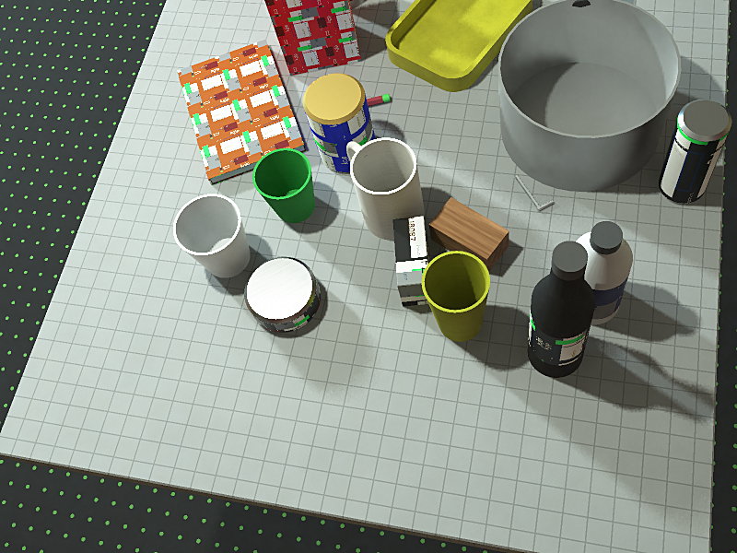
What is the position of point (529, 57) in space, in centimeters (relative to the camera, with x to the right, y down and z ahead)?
(20.0, -27.2, 106.1)

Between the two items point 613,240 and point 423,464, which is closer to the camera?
point 613,240

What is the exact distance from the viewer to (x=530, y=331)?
2.855 feet

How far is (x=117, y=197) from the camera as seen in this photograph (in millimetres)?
1109

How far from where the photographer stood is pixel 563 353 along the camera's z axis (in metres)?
0.86

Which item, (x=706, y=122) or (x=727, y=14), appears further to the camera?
(x=727, y=14)

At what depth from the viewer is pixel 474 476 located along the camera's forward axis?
889 millimetres

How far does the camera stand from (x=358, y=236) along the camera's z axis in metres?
1.03

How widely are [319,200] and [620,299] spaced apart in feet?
1.26

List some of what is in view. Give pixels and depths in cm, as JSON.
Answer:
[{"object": "box", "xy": [411, 258], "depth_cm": 94.7}, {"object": "mug", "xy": [382, 175], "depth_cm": 102.5}]

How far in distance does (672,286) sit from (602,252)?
0.17 m

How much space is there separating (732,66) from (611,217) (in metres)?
1.28

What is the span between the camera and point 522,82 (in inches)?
42.97

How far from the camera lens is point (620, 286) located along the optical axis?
0.87m

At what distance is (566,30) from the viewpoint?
1044 millimetres

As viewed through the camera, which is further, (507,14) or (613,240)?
(507,14)

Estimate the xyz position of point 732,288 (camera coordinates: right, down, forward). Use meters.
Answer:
(0.772, 0.026, 1.806)

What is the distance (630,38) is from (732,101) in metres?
1.13
